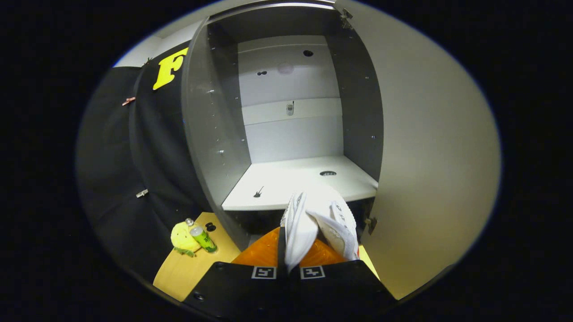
distance from the point at <230, 82> to the cabinet at <210, 134> is roughly 242 millimeters
distance from the point at <171, 198> to the point at <252, 167> is roughly 631 millimeters
The point at <230, 82> and the point at <247, 165> differ in depth, and the closer of them is the point at <230, 82>.
